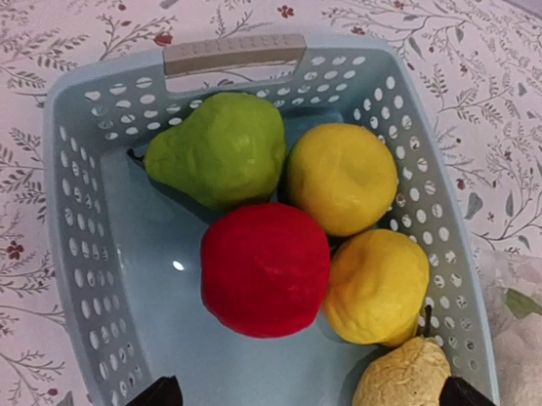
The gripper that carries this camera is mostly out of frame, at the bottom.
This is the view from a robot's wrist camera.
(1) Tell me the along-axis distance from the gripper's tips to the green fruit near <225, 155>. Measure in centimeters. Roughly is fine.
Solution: I'd say 10 centimeters.
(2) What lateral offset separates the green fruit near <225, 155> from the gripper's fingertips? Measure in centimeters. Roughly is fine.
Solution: About 4 centimeters to the left.
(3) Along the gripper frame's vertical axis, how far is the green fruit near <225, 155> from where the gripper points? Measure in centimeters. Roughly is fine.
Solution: You'd move 5 centimeters up.
